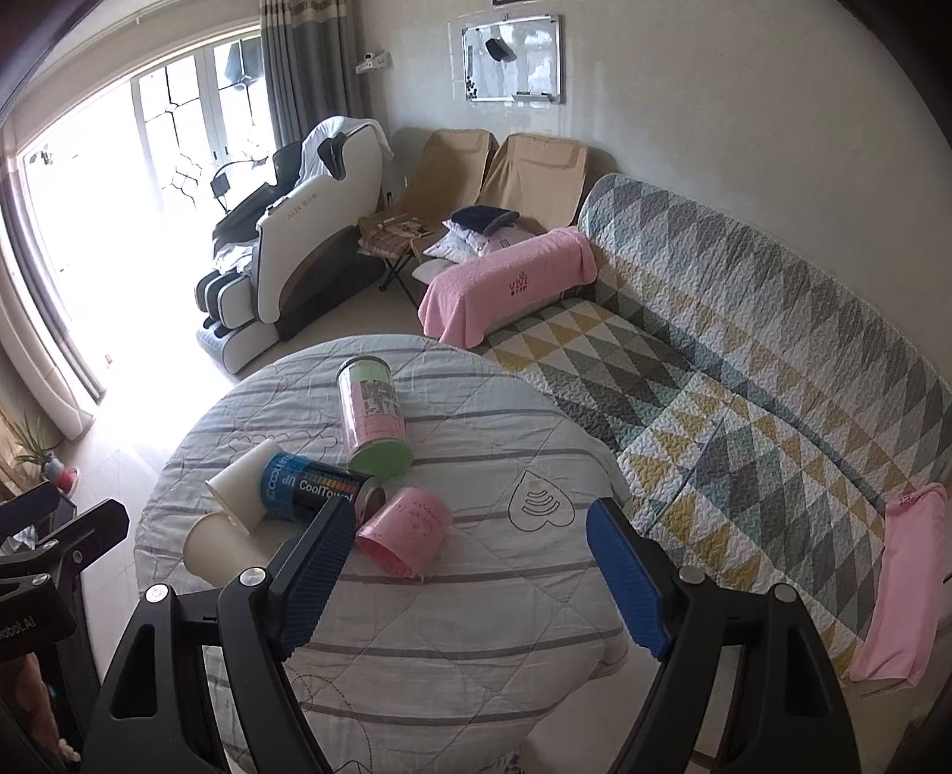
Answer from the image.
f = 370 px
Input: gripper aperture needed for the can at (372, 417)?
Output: roughly 6.3cm
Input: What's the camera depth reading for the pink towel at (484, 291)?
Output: roughly 93.9cm
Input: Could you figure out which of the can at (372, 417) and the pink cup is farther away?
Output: the can
